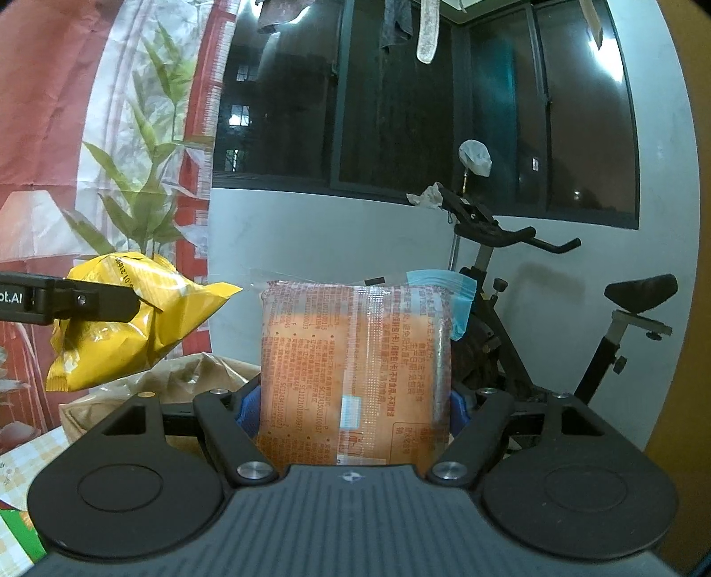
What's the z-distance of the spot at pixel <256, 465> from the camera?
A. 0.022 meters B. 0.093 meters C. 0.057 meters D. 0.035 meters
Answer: C.
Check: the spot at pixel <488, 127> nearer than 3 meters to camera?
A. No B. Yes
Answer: B.
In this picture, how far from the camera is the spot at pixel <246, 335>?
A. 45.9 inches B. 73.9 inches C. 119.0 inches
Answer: A.
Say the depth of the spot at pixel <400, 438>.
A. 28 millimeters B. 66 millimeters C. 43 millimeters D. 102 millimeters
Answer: D.
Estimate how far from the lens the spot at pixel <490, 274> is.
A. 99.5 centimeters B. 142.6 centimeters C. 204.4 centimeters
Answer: B.
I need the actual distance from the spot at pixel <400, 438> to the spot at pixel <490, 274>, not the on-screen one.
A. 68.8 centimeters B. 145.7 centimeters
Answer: B.
